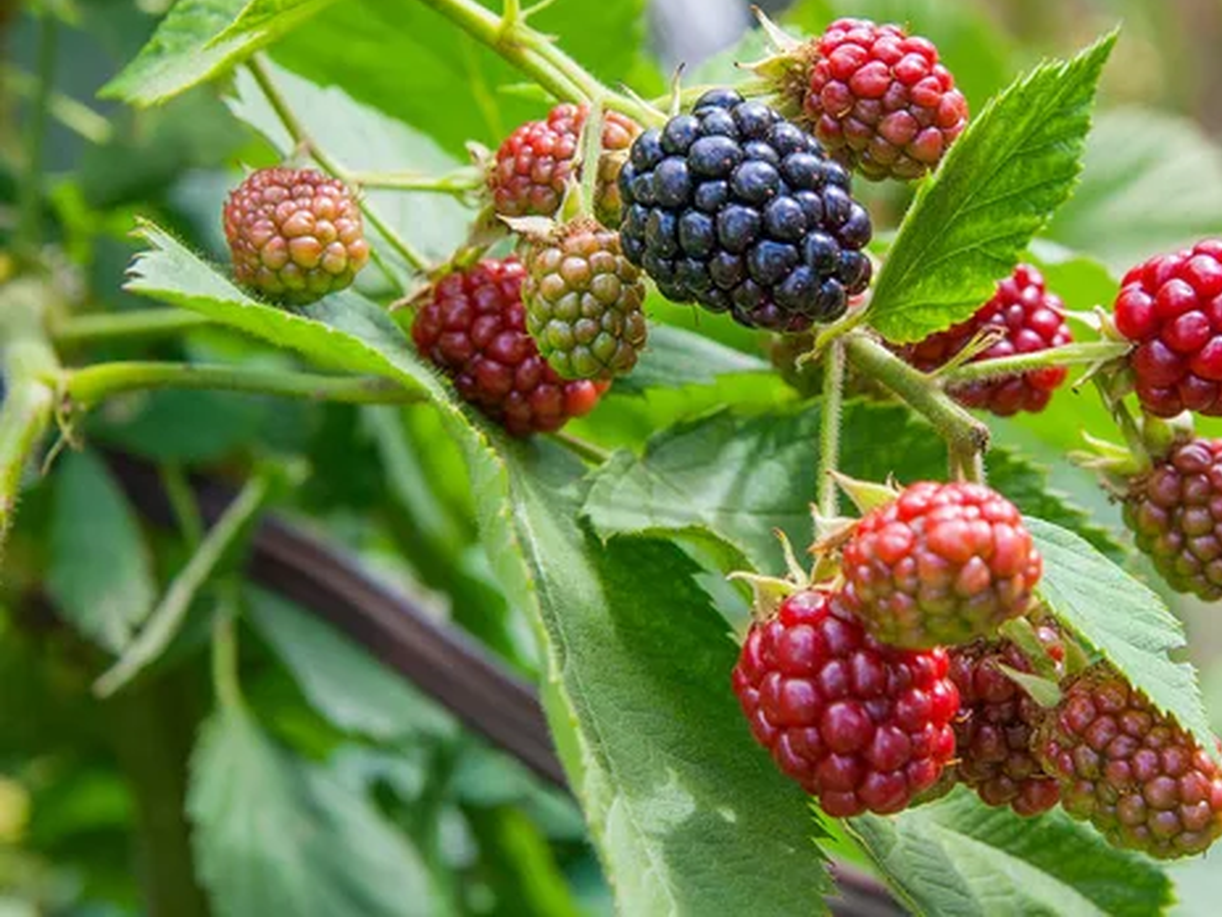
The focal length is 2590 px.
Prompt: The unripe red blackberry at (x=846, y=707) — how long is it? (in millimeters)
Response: ~22 millimeters.

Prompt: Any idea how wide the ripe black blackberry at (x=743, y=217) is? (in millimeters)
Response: ~20 millimeters.

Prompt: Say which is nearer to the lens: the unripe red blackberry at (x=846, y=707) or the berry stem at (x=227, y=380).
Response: The unripe red blackberry.

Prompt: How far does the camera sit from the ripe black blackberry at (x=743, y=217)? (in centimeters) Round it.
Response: ~24 centimeters.

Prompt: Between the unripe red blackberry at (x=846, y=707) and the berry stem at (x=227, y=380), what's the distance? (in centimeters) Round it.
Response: ~8 centimeters.

